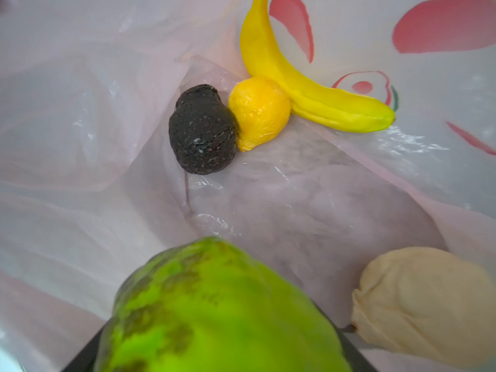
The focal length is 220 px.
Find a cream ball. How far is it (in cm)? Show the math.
Location: (429, 306)
Opposite edges: (420, 356), (446, 252)
Size in pixels = √((446 - 420)² + (356 - 252)²) = 107 px
Real size ≈ 6.7 cm
Depth = focal length × real size / size in pixels = 220 × 6.7 / 107 = 13.8 cm
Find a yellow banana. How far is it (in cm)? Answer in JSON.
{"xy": [299, 82], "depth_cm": 19.8}
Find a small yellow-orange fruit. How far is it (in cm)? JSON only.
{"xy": [258, 108], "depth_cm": 17.6}
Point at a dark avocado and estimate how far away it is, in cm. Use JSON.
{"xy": [202, 129], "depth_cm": 16.3}
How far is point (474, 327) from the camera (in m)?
0.119
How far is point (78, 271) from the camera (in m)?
0.198
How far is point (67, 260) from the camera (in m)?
0.200
